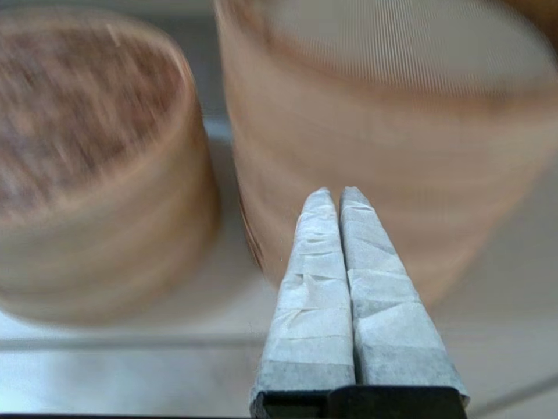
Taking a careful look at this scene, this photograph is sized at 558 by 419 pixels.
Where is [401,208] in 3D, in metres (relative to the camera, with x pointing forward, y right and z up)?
(0.243, 0.082, 0.001)

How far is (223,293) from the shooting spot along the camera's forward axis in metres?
0.42

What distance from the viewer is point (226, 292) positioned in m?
0.42

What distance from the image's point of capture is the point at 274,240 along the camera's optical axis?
1.134ft

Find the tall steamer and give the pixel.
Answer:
[411,134]

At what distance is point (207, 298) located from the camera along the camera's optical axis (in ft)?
1.36

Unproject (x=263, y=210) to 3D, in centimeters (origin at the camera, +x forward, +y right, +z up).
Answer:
(32.5, -1.3, -0.1)

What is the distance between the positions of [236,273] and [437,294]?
0.22 meters

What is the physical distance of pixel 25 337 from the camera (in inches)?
15.35

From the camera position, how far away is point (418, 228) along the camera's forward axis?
0.26 meters

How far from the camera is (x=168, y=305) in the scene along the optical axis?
1.350 feet

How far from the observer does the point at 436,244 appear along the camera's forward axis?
0.918ft
